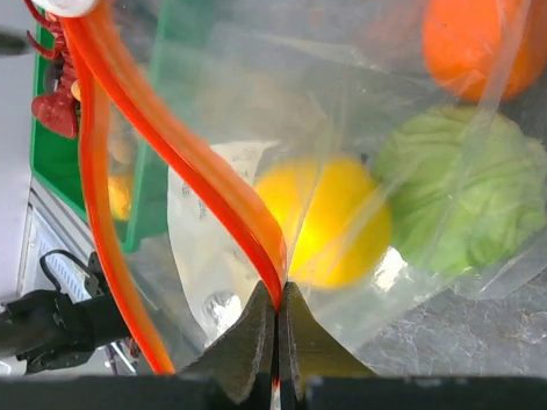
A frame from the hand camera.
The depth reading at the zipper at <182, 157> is 12.5 cm.
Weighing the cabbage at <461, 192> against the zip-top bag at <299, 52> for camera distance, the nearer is the cabbage.
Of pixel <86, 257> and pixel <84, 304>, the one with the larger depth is pixel <86, 257>.
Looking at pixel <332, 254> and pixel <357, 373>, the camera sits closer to pixel <357, 373>.
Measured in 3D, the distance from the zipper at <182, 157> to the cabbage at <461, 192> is 16.1 cm.
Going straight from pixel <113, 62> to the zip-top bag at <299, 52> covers 25.5 cm.
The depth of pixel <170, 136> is 12.7 cm.
